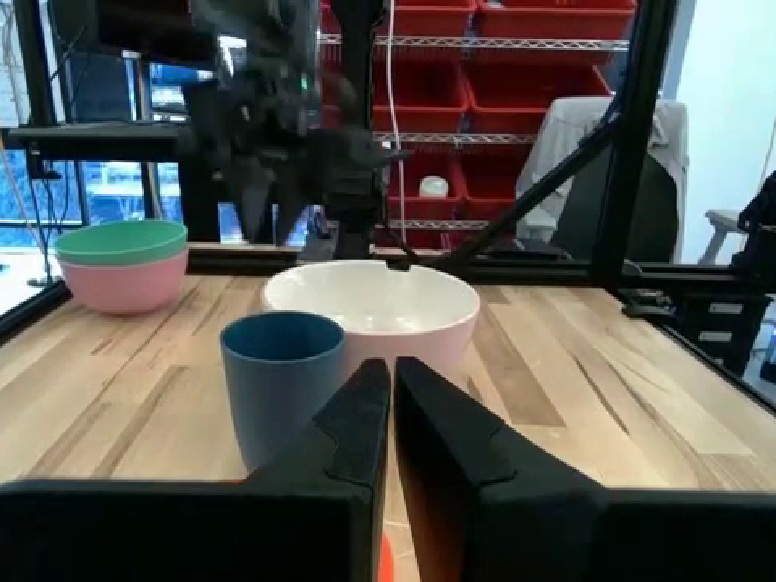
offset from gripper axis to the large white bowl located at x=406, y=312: 5.9 cm right, 14.3 cm down
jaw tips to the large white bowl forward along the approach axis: 40.4 cm
